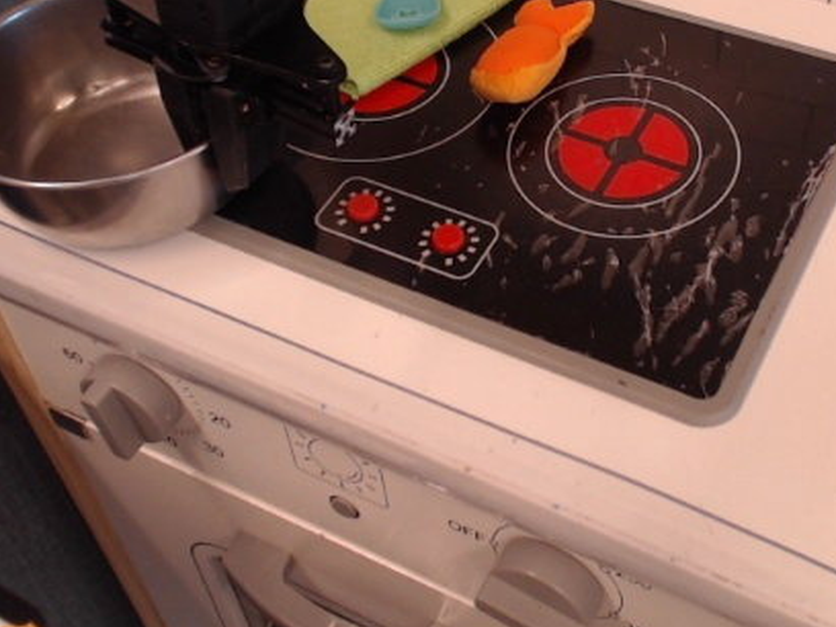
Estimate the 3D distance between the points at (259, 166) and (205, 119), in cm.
2.7
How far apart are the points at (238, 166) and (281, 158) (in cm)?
2.2
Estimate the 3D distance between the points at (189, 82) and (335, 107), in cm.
5.5
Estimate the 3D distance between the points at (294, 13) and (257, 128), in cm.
4.0
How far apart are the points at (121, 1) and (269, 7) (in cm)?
5.2
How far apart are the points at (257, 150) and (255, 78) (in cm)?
2.7
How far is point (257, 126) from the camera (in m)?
0.413
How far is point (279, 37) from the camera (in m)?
0.401
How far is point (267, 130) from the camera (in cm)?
41.9
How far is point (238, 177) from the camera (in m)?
0.435
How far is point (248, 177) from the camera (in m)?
0.430
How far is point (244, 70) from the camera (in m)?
0.406
